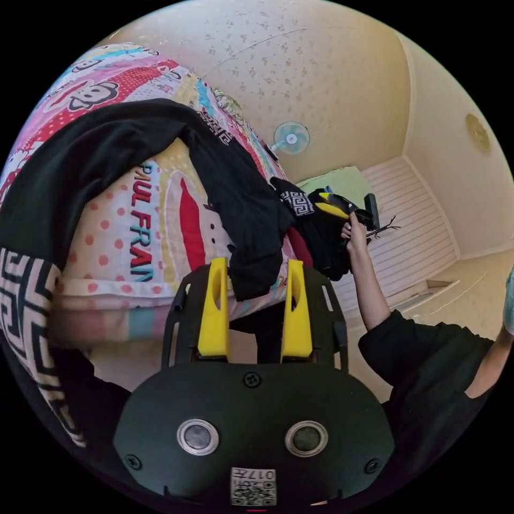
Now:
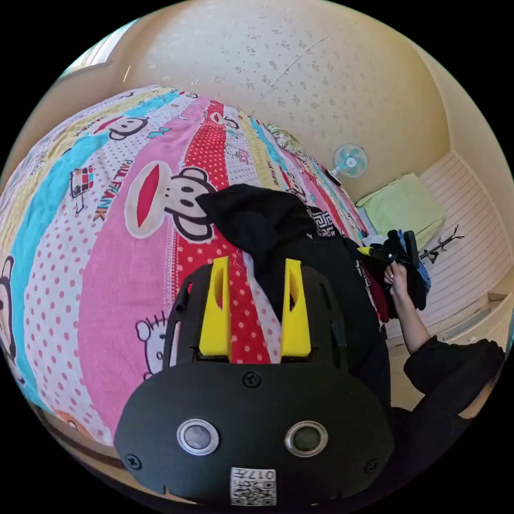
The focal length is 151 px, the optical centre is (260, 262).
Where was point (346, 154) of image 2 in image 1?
[288, 130]
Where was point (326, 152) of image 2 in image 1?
[269, 128]
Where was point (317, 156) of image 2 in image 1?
[258, 129]
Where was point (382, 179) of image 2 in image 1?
[322, 166]
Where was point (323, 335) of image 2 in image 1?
on the gripper
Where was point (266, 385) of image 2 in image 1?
on the gripper
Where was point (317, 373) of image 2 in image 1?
on the gripper
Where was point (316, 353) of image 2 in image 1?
on the gripper
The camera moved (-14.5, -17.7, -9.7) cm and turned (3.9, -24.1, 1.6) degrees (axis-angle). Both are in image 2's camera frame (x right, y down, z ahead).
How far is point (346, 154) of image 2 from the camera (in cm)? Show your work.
In image 1: (288, 130)
Lens distortion: too large to triangulate
Estimated depth ≈ 111.8 cm
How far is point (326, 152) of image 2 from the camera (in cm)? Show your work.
In image 1: (269, 128)
Lens distortion: too large to triangulate
Estimated depth ≈ 127.8 cm
